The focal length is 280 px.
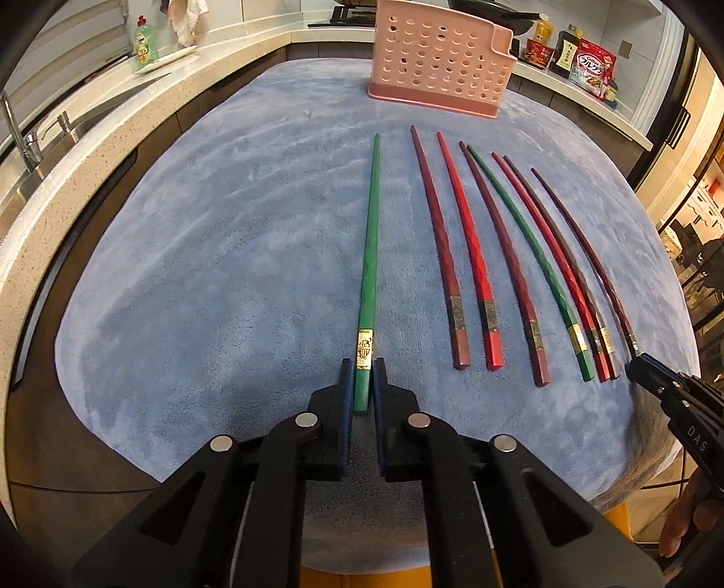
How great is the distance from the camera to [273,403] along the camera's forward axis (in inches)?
4.65

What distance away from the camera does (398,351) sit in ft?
0.447

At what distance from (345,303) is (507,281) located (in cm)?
10.5

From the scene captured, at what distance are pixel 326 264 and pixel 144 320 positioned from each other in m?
0.120

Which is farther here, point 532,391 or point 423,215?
point 423,215

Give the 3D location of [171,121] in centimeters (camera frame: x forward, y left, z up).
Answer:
(26.5, 26.9, 24.2)

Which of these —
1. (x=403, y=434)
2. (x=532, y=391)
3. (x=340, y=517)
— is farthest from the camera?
(x=532, y=391)

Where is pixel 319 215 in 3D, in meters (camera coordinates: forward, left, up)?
(0.177, 0.029, 0.051)

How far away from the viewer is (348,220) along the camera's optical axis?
0.579ft

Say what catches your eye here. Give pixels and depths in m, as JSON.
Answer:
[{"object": "green chopstick", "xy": [370, 253], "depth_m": 0.164}, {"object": "blue cloth", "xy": [226, 271], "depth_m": 0.151}]

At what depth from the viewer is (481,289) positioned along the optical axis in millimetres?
154

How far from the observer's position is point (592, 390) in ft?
0.418

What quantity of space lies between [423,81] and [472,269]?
0.270 metres

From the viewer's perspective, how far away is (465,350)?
0.441ft

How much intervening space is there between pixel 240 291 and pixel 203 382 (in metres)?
0.054

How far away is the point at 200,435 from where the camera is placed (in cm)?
10.5

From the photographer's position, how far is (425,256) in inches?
6.59

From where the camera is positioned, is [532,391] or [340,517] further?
[532,391]
